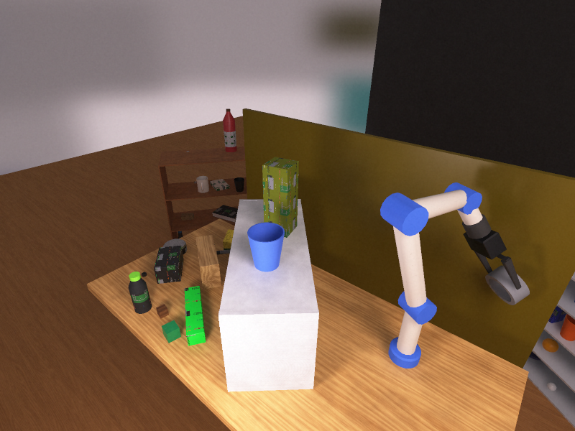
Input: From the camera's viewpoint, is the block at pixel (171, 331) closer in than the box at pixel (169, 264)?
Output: Yes
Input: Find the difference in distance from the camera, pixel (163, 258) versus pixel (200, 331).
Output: ~24.0 centimetres
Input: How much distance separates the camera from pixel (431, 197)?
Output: ~71.7 centimetres
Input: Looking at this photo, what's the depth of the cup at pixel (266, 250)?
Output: ~78.1 centimetres
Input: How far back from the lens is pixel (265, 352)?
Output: ~76.2 centimetres
